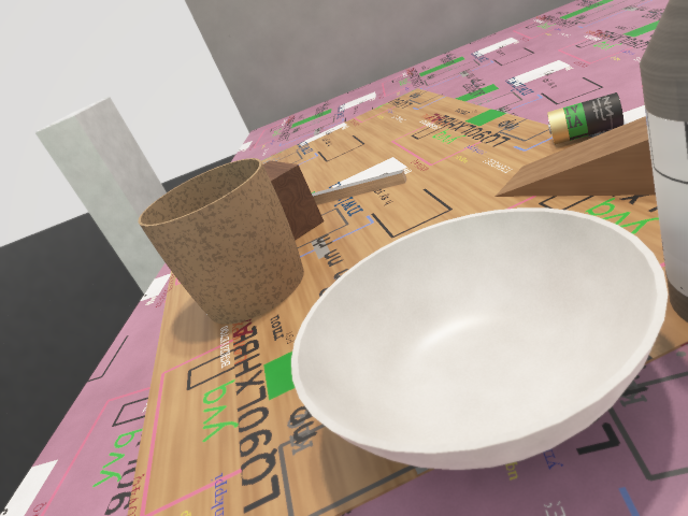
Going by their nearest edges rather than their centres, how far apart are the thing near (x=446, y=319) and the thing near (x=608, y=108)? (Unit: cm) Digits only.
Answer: 17.7
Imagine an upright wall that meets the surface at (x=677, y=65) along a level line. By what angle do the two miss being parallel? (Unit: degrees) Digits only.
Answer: 30
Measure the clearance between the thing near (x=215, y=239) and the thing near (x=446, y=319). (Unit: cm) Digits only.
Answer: 9.6
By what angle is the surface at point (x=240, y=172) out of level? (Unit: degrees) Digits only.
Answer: 90
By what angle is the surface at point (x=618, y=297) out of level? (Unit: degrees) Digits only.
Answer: 55
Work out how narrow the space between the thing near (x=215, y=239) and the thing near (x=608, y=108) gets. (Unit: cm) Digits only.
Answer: 21.4
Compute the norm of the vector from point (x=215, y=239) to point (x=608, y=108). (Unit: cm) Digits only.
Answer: 29.9
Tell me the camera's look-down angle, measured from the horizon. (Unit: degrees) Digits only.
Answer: 26
